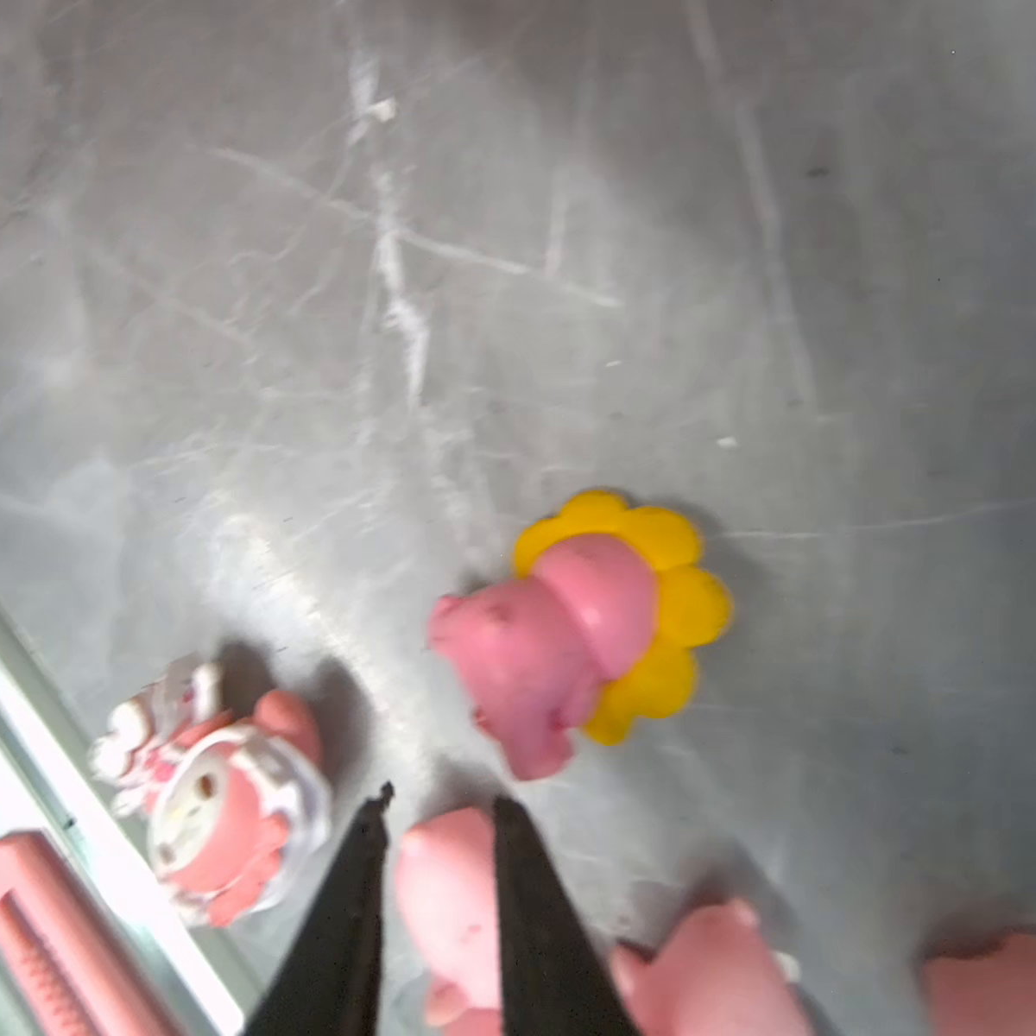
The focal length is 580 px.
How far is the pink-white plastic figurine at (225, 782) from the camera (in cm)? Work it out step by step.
Actual span ≈ 5.8 cm
Opposite edges: (159, 681), (290, 881)
Span in the image = √((290 - 159)² + (881 - 681)²) = 239 px
Depth = focal length × actual span / span in the image = 580 × 5.8 / 239 = 14.1 cm
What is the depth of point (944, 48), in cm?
15.0
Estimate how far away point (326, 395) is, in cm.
17.8
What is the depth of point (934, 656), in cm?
14.6
